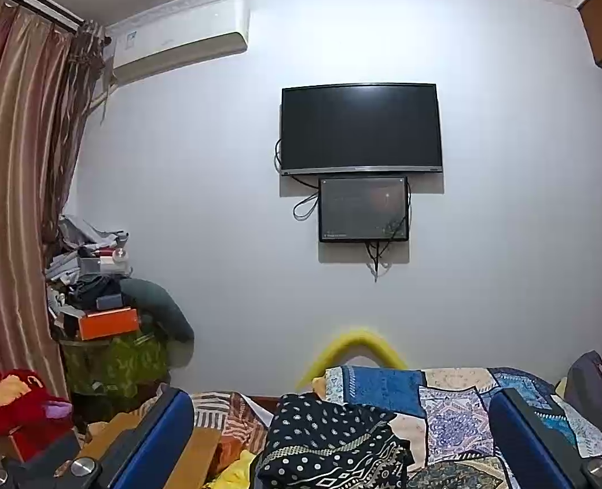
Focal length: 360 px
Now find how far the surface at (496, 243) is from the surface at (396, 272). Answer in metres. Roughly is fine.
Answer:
Roughly 0.50 metres in a straight line.
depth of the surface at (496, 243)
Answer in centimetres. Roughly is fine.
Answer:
I'd estimate 149 centimetres.
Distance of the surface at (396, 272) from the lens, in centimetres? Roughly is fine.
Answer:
The surface at (396, 272) sits about 158 centimetres away.
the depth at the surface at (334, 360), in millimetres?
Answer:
Around 1605 millimetres.
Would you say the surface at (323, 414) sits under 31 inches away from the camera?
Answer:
Yes.
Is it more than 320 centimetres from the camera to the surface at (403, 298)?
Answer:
No.
